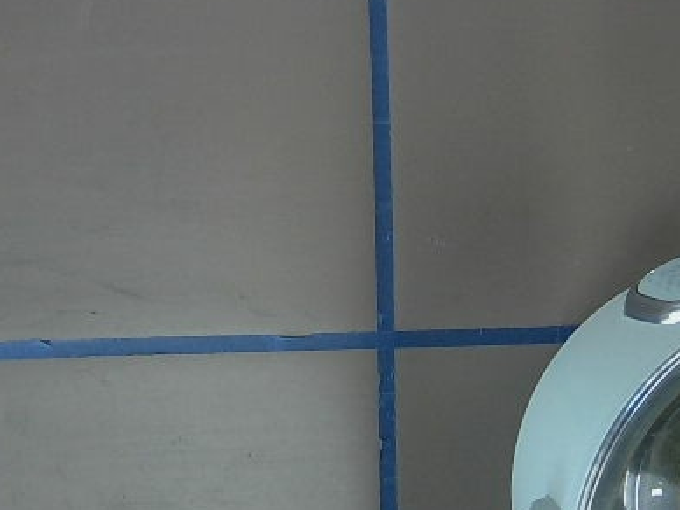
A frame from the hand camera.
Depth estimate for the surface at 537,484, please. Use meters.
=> 0.372
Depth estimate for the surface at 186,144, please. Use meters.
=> 0.454
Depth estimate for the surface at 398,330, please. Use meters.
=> 0.455
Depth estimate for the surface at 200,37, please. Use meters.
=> 0.450
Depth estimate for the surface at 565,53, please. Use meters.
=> 0.445
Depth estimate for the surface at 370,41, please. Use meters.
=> 0.448
